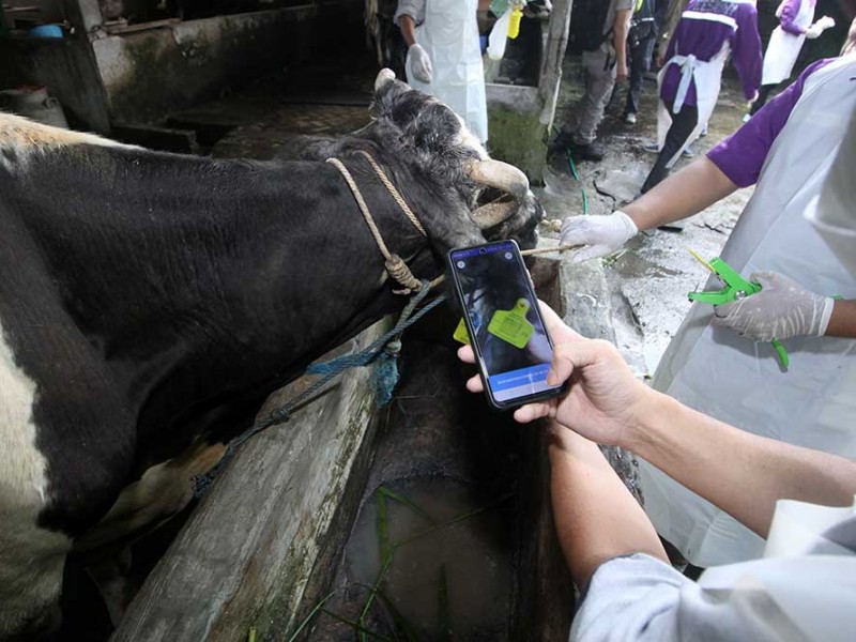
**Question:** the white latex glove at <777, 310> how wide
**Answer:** 8.4 centimeters

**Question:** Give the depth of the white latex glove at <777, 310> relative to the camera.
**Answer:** 75.8 centimeters

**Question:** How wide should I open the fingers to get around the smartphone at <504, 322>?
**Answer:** 8.2 centimeters

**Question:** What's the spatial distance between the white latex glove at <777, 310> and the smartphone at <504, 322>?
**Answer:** 36.5 centimeters

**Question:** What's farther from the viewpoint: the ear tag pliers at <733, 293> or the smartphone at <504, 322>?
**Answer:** the ear tag pliers

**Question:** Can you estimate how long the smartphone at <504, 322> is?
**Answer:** 17.9 centimeters

